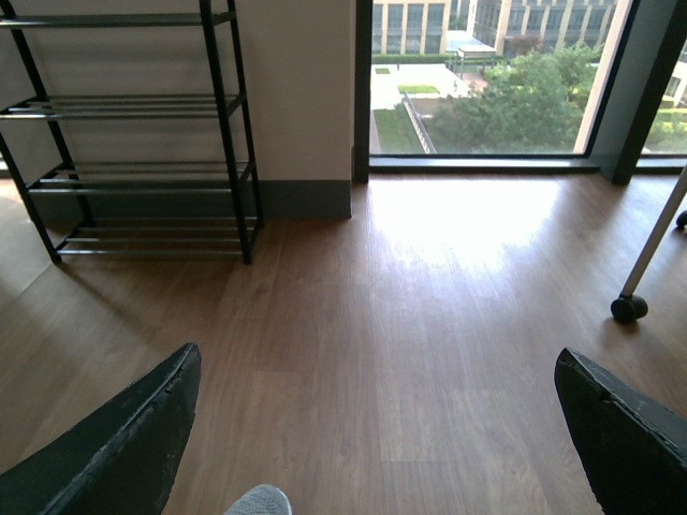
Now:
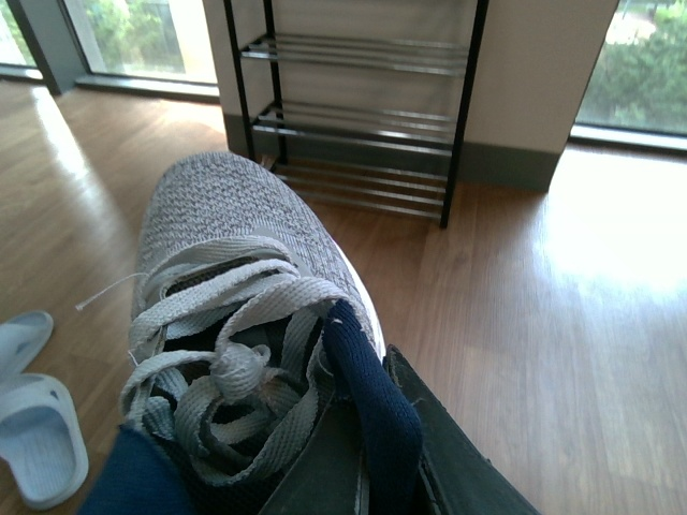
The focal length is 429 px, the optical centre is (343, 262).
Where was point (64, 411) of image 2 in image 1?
out of view
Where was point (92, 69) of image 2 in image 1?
out of view
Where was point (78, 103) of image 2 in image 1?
out of view
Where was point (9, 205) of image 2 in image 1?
out of view
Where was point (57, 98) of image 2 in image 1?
out of view
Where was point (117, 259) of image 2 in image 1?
out of view
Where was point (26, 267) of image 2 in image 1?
out of view
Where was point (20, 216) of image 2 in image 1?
out of view
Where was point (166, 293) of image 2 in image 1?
out of view
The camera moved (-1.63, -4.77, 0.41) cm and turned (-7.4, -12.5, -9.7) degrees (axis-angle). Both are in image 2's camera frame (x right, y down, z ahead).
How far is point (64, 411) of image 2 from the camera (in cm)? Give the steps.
In image 1: out of view, so can't triangulate
Estimated depth ≈ 68.1 cm
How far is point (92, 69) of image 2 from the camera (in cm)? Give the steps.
In image 1: out of view, so can't triangulate
Estimated depth ≈ 163.4 cm
